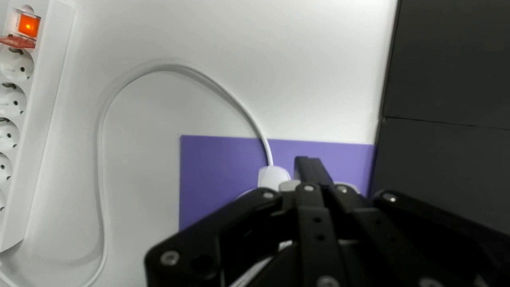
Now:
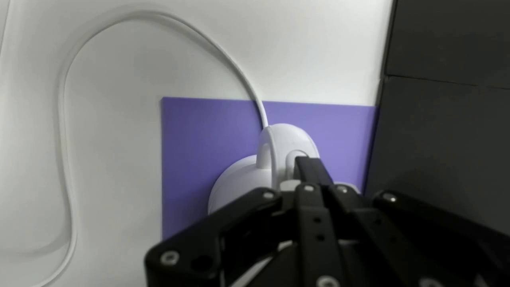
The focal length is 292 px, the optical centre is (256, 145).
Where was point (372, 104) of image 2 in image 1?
[371, 143]
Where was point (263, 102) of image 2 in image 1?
[268, 139]
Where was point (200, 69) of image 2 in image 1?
[213, 112]
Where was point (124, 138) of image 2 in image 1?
[148, 169]
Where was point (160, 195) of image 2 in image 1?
[177, 219]
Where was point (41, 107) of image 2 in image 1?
[83, 143]
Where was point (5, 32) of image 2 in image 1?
[59, 84]
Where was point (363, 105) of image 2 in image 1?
[363, 144]
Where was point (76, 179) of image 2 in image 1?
[109, 203]
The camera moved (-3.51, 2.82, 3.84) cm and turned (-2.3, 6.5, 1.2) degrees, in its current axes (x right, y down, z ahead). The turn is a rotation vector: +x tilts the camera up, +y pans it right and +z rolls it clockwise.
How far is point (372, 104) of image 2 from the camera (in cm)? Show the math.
Same point in image 1: (371, 143)
Lens distortion: small
With the camera's turn undone = (371, 143) rotated by (2.3, -6.5, -1.2) degrees = (334, 130)
Disparity in x = 334 - 372 = -38 px
Pixels from centre = 334 - 256 = 78 px
Depth = (focal length · move right - pixels from centre · move ahead) / disparity = (292 · (-3.51) - 78 · 3.84) / (-38) = (-1024.92 - 299.52) / (-38) = -1324.44 / (-38) = 34.9 cm
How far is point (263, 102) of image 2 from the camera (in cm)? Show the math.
Same point in image 1: (268, 139)
Lens distortion: small
With the camera's turn undone = (268, 139) rotated by (2.3, -6.5, -1.2) degrees = (235, 127)
Disparity in x = 235 - 263 = -28 px
Pixels from centre = 235 - 256 = -21 px
Depth = (focal length · move right - pixels from centre · move ahead) / disparity = (292 · (-3.51) - (-21) · 3.84) / (-28) = (-1024.92 - (-80.64)) / (-28) = -944.28 / (-28) = 33.7 cm
